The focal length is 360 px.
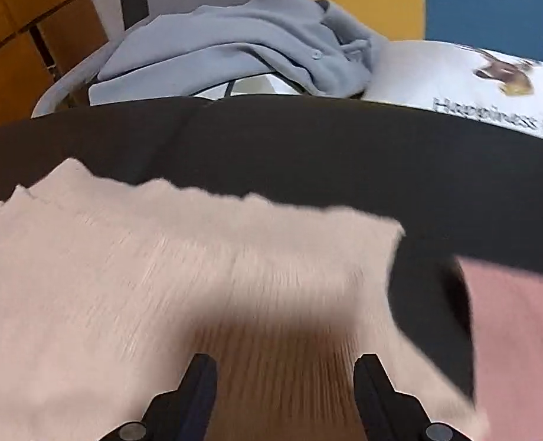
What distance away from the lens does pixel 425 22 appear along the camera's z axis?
0.66 metres

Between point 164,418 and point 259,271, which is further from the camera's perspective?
point 259,271

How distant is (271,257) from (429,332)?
0.10 m

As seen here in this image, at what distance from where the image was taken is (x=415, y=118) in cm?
30.5

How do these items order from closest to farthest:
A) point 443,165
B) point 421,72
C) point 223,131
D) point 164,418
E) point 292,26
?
point 164,418, point 443,165, point 223,131, point 421,72, point 292,26

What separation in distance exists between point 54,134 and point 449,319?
1.805 feet

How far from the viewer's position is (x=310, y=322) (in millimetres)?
182

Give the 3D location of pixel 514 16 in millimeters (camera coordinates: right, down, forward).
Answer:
(497, -453, 547)

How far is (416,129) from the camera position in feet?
0.96

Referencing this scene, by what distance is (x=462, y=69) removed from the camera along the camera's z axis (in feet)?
1.64

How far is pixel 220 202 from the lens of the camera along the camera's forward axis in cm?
26.8

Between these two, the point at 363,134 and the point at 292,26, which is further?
the point at 292,26

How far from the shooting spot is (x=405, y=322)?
180 mm

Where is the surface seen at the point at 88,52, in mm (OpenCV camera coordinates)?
(-777, -740, 1290)

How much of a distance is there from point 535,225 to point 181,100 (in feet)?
1.29

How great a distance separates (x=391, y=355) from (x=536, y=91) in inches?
20.80

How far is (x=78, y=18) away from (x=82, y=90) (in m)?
0.74

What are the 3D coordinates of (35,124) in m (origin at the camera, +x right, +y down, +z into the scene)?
(-0.425, -0.186, 0.540)

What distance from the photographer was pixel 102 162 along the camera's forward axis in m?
0.36

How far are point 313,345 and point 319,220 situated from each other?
9.1 cm

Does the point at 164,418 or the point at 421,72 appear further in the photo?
the point at 421,72

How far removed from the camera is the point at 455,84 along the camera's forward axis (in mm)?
487

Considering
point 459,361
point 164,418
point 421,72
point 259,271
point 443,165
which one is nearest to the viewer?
point 164,418
